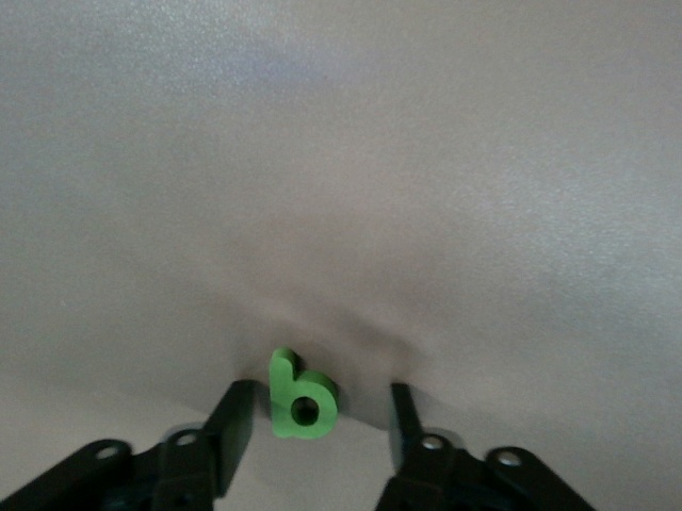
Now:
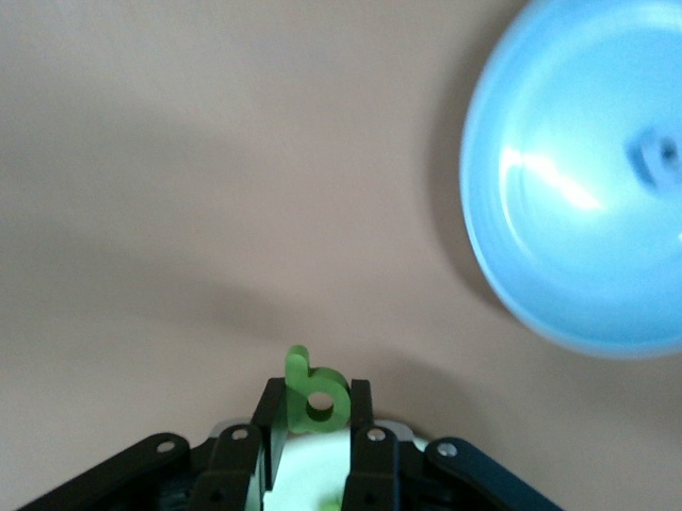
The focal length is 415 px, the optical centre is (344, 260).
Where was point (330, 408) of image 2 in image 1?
moved
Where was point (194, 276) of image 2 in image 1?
out of view
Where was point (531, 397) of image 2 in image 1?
out of view
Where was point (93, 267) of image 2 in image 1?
out of view
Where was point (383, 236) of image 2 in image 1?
out of view
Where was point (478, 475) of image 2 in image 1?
on the gripper
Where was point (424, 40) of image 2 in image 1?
out of view
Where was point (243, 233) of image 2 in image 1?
out of view
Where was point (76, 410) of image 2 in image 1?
out of view
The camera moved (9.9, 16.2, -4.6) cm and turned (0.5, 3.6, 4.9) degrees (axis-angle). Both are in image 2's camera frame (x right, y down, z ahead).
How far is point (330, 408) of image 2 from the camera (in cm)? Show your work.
Same point in image 1: it moved, so can't triangulate
Depth ≈ 15.3 cm
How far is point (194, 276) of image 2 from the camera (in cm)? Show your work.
Same point in image 1: out of view, so can't triangulate
Depth ≈ 22.5 cm
